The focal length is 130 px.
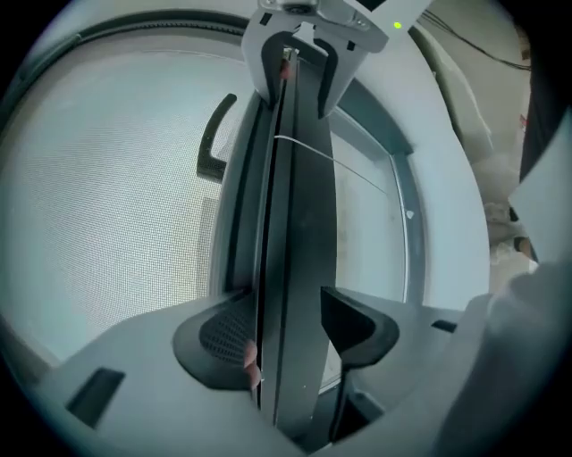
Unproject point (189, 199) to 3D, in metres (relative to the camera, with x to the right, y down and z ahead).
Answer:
(-0.124, -0.035, 0.149)

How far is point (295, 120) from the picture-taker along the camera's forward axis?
0.424ft

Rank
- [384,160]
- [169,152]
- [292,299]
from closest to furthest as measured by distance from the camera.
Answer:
[292,299], [169,152], [384,160]

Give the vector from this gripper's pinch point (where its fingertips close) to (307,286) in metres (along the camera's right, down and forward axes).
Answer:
(0.010, 0.000, 0.004)

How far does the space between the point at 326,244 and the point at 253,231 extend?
7.1cm

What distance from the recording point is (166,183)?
0.137 metres

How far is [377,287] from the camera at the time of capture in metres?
0.365

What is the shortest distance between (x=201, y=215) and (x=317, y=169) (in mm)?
149

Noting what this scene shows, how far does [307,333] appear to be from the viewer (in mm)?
108

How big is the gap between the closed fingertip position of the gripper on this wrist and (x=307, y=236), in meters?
0.046

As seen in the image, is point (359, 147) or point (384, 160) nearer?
point (359, 147)

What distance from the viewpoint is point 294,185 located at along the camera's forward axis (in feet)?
0.394

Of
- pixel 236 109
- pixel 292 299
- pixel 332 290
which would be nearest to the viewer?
pixel 332 290

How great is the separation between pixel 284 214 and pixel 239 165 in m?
0.055

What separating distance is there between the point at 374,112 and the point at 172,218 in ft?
2.101

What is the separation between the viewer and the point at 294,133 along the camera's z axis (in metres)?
0.127

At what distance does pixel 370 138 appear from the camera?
0.461 metres

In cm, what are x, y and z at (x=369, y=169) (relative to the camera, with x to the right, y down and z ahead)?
(29.7, -20.7, 42.0)

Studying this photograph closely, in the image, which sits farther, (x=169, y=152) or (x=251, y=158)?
(x=169, y=152)

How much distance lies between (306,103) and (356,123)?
1.413 feet

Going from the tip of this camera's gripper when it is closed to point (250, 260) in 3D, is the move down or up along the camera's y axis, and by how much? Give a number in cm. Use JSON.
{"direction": "up", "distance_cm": 2.8}

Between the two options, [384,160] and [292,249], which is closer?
[292,249]

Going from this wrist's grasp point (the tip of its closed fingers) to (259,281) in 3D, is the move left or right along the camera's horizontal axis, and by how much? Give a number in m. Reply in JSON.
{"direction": "left", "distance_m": 0.029}

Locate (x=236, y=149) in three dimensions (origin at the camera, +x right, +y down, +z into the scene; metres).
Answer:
(-0.043, -0.066, 0.103)

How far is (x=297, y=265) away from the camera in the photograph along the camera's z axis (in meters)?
0.113

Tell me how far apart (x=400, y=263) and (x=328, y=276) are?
1.833ft

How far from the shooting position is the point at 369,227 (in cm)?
37.2
